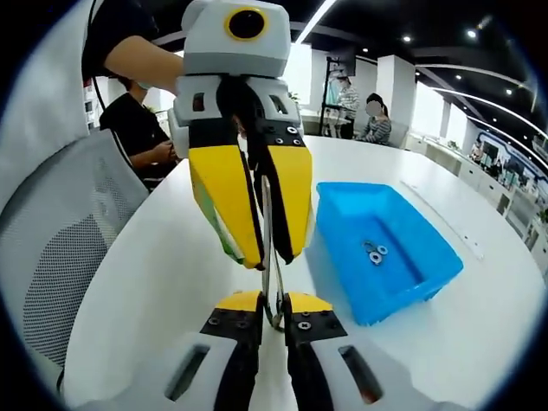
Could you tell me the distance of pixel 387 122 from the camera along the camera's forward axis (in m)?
1.654

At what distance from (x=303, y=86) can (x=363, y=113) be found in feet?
5.282

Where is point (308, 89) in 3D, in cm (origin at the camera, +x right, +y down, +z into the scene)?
(82.2, -279.2, 370.1)

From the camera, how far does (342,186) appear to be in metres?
0.222

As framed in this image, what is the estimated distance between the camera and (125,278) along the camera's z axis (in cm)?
13.7

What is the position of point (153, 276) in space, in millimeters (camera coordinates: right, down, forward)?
(-124, 72, 148)

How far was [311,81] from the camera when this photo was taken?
11.795 ft

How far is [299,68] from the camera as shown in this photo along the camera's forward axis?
11.234 feet

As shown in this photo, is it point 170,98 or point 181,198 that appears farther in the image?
point 170,98

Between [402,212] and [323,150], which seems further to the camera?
[323,150]

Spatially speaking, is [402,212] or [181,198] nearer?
[402,212]

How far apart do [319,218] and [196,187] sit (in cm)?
17.6

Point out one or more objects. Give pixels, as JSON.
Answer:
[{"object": "tweezers", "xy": [267, 277]}]

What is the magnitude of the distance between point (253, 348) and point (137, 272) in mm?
169

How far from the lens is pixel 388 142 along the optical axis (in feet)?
5.952

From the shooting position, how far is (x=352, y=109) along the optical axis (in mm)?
1728

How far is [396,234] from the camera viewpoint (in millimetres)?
207

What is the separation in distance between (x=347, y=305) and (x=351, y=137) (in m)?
2.586
